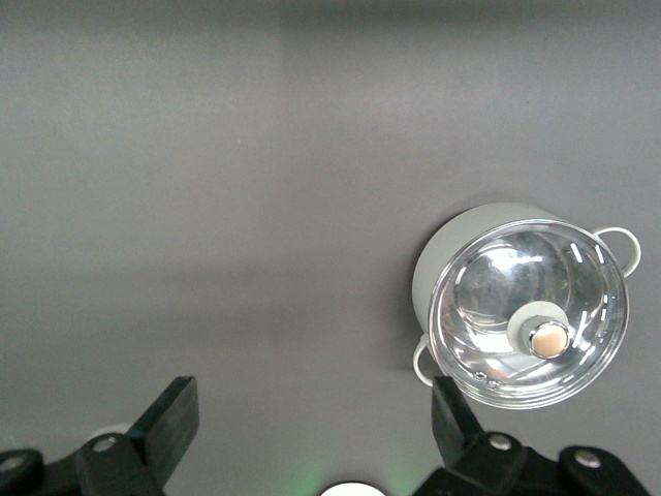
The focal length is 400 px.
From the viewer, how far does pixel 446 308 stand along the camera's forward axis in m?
0.565

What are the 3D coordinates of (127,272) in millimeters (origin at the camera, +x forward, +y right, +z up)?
(615, -318, -35)

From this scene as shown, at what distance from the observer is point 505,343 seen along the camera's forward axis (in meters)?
0.561

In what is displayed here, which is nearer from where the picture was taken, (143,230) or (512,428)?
(143,230)

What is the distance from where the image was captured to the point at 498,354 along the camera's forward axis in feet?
1.849

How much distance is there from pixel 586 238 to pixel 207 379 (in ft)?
1.927

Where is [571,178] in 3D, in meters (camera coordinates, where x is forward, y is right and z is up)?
(0.563, 0.338, 0.101)

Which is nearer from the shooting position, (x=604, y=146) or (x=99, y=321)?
(x=604, y=146)

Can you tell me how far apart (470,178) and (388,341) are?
0.277 m

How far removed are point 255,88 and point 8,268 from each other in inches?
18.70

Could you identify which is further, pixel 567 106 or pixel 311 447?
pixel 311 447

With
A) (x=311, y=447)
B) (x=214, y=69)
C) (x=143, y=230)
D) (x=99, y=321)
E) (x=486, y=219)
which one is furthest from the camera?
(x=311, y=447)

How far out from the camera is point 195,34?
528 mm

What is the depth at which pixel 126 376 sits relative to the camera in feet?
2.169

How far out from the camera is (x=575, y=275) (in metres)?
0.516

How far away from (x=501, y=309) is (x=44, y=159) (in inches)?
27.02

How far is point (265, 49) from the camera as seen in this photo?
0.530 meters

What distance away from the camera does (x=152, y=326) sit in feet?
2.090

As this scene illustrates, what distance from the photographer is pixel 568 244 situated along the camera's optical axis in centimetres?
49.1

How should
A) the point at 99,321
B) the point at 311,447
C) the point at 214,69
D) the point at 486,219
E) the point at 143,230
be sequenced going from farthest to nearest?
1. the point at 311,447
2. the point at 99,321
3. the point at 143,230
4. the point at 214,69
5. the point at 486,219

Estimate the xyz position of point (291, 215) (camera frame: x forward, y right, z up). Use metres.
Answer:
(0.587, -0.061, 0.050)

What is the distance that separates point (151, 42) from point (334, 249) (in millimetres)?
377

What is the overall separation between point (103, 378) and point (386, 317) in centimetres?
48.2
